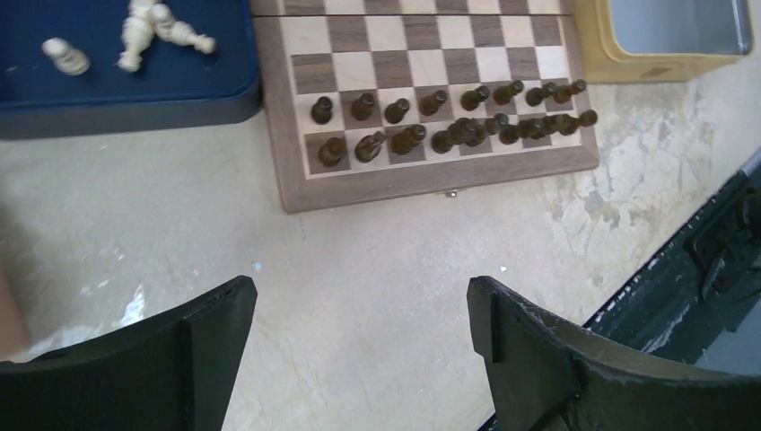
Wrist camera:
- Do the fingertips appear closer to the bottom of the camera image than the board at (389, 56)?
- yes
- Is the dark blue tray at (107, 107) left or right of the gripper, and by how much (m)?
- left: 0.155 m
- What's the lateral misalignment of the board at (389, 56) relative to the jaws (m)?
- right: 0.011 m
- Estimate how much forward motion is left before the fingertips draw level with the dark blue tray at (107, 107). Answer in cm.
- ~11.7 cm
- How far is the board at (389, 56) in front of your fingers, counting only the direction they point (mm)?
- ~217 mm
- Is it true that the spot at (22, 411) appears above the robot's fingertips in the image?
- no
